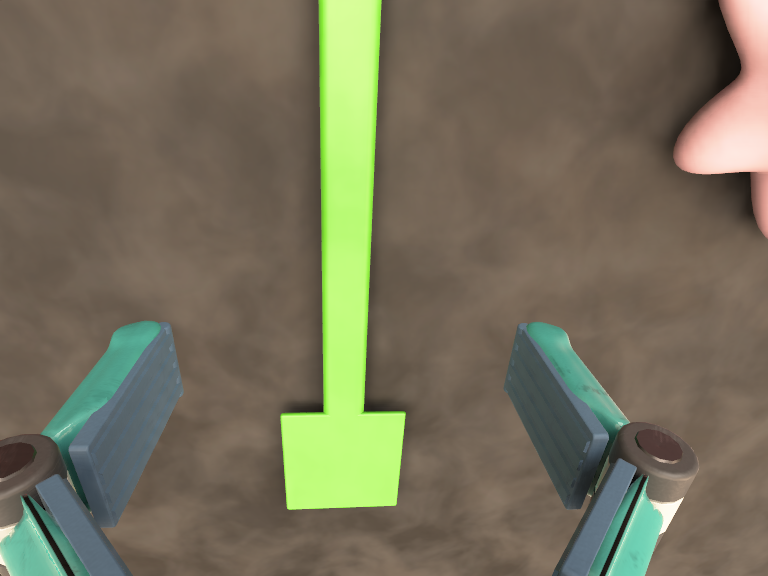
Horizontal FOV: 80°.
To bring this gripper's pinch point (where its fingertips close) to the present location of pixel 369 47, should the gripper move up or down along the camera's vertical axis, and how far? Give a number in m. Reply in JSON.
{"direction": "up", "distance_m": 0.106}

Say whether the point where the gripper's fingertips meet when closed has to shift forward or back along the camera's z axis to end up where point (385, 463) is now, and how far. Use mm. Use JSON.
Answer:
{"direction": "forward", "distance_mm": 134}

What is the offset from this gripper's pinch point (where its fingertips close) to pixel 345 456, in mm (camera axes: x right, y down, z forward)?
(-12, 77, 128)

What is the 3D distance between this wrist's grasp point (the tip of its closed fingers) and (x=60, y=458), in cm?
7.1

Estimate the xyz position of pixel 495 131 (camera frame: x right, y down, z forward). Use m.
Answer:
(0.047, -0.066, 0.192)

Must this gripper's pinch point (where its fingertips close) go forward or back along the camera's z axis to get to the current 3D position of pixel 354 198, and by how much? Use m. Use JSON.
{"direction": "forward", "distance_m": 0.056}

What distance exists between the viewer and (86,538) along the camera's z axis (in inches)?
2.77

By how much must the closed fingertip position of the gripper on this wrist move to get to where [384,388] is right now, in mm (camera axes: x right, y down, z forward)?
(10, 36, 119)

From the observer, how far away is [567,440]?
104mm

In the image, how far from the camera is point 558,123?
0.19m

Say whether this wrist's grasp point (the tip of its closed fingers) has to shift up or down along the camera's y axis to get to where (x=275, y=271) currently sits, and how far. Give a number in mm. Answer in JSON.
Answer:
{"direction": "up", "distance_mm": 28}

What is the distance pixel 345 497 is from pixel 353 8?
0.26 metres

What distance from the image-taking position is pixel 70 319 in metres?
0.22

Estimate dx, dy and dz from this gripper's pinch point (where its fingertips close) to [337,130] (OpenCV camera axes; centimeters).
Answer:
(-0.8, -8.1, 4.3)

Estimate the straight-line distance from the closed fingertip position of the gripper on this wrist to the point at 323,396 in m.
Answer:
0.12

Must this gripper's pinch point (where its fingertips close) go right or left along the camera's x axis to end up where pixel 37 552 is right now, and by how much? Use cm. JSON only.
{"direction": "left", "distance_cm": 4.5}

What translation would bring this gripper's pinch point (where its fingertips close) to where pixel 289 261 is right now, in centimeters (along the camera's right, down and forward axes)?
(-3.4, -3.2, 7.8)

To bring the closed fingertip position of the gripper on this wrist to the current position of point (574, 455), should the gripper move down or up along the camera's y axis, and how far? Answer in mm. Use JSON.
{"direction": "down", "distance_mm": 17}
